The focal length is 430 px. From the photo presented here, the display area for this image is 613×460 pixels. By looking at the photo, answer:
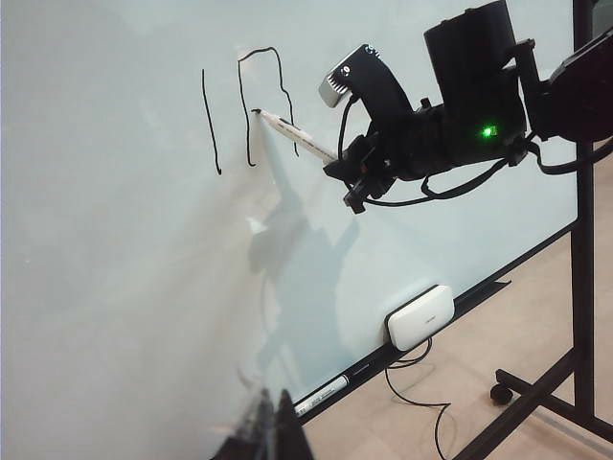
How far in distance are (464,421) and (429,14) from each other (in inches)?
46.92

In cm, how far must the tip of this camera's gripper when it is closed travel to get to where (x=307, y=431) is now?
150.3

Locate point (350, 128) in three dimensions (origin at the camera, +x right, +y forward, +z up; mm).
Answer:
(46, 571, 134)

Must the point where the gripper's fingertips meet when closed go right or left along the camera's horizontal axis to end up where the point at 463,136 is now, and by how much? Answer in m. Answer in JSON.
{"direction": "right", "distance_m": 0.126}

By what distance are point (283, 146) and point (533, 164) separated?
1.694 feet

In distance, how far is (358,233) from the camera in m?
0.613

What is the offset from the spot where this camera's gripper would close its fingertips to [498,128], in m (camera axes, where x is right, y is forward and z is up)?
(0.147, 0.233, 0.115)

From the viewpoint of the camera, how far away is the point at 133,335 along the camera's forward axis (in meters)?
0.475

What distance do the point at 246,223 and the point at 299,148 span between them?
0.114 meters

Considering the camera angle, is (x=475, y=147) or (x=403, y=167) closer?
(x=475, y=147)

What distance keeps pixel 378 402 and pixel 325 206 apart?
1.132 metres

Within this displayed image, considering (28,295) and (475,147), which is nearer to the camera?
(475,147)

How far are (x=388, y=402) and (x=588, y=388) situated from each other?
0.614m

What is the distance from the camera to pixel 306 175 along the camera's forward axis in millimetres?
550

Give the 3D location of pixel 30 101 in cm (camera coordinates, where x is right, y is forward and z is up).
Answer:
(-25.2, 38.6, 11.5)

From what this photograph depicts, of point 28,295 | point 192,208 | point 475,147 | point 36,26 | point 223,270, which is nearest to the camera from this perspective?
point 475,147

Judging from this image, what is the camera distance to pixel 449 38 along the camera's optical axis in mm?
319

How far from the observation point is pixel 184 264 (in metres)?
0.489

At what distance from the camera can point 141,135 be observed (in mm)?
440

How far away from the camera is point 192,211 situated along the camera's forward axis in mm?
483

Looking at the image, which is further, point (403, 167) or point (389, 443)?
point (389, 443)

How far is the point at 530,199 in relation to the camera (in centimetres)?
81.4

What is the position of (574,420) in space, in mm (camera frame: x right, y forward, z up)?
(693, 1164, -505)

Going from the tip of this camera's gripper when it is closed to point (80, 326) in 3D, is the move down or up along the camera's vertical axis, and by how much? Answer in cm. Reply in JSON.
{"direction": "down", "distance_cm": 5.9}

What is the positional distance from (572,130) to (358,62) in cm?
18.0

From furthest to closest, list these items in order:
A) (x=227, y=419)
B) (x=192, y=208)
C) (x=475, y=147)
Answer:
(x=227, y=419) > (x=192, y=208) > (x=475, y=147)

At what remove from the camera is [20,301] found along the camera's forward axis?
0.412 m
